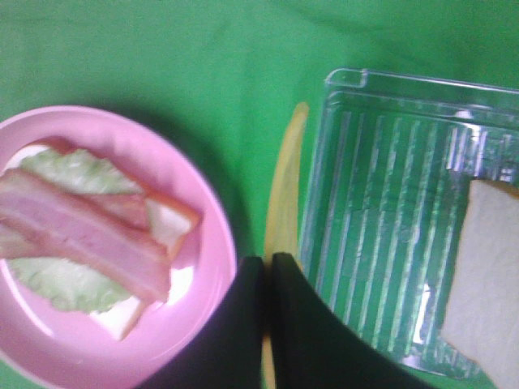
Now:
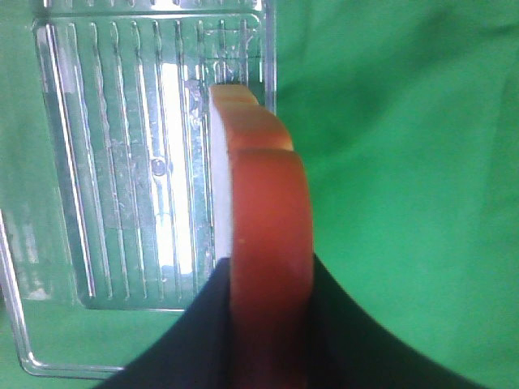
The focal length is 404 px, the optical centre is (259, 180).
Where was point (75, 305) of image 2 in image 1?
hidden
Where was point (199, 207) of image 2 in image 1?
[428, 273]
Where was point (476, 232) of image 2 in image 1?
out of view
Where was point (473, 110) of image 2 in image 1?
out of view
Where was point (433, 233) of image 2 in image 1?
out of view
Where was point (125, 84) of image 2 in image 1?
[394, 164]
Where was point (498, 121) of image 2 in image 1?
out of view
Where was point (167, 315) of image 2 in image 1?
hidden
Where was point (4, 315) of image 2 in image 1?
hidden
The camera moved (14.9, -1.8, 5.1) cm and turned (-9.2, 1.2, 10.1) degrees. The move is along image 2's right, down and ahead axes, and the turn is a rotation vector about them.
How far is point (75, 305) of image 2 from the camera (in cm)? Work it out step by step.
Match in image 1: hidden, so can't triangulate
Depth by eye ≈ 26.0 cm
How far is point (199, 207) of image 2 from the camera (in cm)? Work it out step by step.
Match in image 1: (428, 273)
Lens distortion: small
Without the rotation = (428, 273) rotated by (9.2, -1.2, -10.1) degrees = (423, 177)
Shift in x = 423 - 199 = 224 px
Pixels from centre = 423 - 259 = 164 px
Depth = (focal length * move right - pixels from centre * move ahead) / shift = (404 * 14.9 - 164 * 5.1) / 224 = (6019.6 - 836.4) / 224 = 5183.2 / 224 = 23.1 cm
